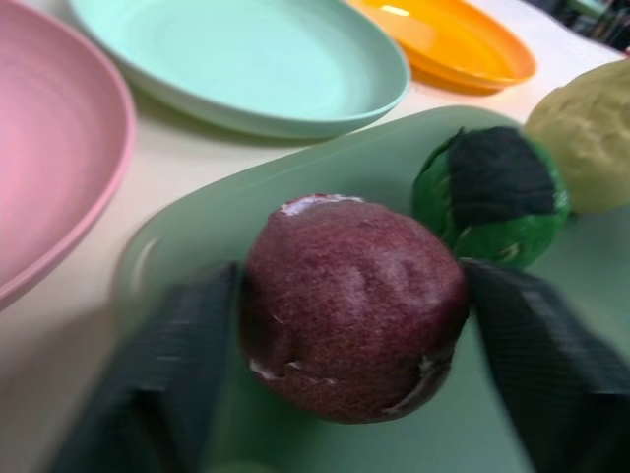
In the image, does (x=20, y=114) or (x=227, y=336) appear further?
(x=20, y=114)

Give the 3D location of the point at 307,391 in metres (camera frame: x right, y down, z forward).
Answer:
(-0.002, 0.035, 0.089)

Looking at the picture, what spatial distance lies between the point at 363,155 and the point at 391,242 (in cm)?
12.6

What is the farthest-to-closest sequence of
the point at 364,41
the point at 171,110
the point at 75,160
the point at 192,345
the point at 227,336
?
the point at 364,41 → the point at 171,110 → the point at 75,160 → the point at 227,336 → the point at 192,345

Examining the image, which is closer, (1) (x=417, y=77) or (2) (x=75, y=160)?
(2) (x=75, y=160)

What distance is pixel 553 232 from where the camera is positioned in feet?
0.455

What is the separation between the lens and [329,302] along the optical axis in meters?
0.082

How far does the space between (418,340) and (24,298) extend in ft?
0.359

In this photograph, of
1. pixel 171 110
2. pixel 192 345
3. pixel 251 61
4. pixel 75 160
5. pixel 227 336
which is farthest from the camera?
pixel 251 61

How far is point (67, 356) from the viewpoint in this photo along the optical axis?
0.342 feet

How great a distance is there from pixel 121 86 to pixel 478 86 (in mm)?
260

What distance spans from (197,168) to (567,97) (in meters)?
0.184

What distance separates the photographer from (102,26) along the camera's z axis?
19.5 centimetres

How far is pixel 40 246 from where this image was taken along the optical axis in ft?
0.377

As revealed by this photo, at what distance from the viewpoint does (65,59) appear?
163mm

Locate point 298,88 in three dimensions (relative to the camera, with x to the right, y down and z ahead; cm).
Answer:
(-1.0, -8.9, 23.2)

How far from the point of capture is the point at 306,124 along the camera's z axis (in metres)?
0.181

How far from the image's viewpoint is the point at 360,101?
238mm

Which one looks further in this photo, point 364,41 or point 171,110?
point 364,41

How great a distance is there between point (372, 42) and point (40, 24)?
19.7cm

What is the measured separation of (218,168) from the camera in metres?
0.170

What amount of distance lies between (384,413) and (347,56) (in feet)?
0.818

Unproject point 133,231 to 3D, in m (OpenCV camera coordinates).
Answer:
(-0.063, -0.002, 0.135)
